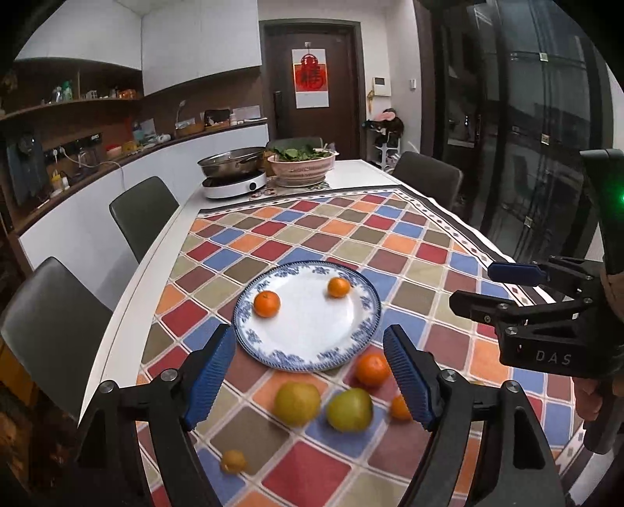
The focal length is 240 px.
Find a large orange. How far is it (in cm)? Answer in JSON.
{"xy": [371, 368], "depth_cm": 23.8}
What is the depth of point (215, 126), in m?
1.65
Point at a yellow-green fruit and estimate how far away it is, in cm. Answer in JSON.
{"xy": [297, 400], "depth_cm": 20.4}
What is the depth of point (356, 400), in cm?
19.8
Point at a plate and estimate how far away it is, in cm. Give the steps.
Position in the image: (317, 331)
Edges: (233, 316), (380, 316)
Size in pixels = 380 − 233 = 147 px
True size ≈ 21.2 cm
Depth = focal length × true size / size in pixels = 240 × 21.2 / 147 = 34.6 cm
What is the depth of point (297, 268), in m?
0.42
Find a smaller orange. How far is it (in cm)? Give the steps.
Position in the image: (267, 303)
Edges: (253, 304), (280, 304)
Size in pixels = 280 − 253 = 27 px
True size ≈ 3.9 cm
Depth = focal length × true size / size in pixels = 240 × 3.9 / 27 = 34.7 cm
